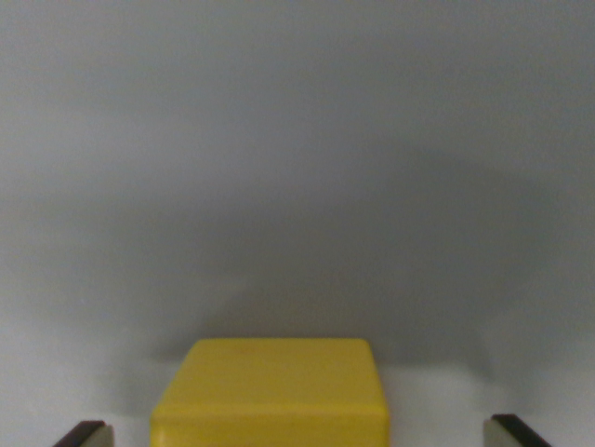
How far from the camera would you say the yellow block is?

~11.5 cm.

